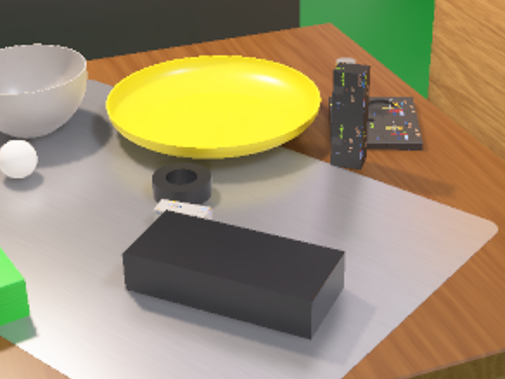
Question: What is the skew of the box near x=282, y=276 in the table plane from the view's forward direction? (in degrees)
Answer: Around 65°.

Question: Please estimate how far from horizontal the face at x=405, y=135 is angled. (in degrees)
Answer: Around 2°.

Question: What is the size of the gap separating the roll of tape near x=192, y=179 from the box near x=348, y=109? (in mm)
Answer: Around 132 mm.

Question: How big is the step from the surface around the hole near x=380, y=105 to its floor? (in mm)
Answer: Around 4 mm.

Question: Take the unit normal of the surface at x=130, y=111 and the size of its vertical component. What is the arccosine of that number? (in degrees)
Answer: Around 24°.

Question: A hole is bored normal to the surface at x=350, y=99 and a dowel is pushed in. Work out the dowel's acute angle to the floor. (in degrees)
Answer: Around 0°.

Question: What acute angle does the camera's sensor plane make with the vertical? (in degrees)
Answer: Around 30°.

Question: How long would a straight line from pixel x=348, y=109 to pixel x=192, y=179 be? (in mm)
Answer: Around 173 mm.

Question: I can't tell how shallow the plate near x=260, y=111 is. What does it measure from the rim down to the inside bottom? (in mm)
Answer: Around 30 mm.

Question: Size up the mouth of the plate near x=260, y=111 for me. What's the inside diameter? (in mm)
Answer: Around 237 mm.

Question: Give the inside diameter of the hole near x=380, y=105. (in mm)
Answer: Around 33 mm.

